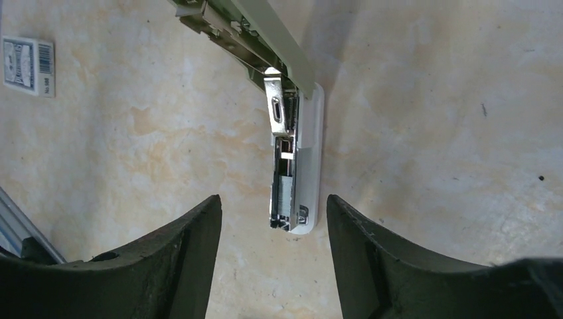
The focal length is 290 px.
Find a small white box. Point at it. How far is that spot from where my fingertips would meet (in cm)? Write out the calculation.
Where the fingertips would meet: at (274, 201), depth ≈ 14.9 cm
Small white box: at (28, 52), depth ≈ 33.9 cm
Ahead = object depth - fingertip depth = 33.9 - 14.9 = 19.0 cm
Right of the fingertips ≈ -29.8 cm
Down from the fingertips ≈ -15.0 cm
Total distance = √(ahead² + right² + down²) = √(19.0² + (-29.8)² + (-15.0)²) = 38.4 cm
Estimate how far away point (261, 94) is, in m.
0.216
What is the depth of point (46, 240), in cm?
41.1
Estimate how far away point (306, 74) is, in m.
0.163
